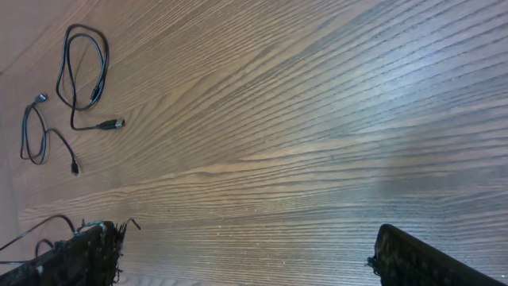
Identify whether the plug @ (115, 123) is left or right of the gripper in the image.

left

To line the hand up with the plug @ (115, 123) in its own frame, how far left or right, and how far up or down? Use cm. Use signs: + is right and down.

-23.7, 8.3

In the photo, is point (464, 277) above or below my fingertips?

below

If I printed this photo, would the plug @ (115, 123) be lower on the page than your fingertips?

no

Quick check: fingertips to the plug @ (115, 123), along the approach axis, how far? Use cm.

34.0

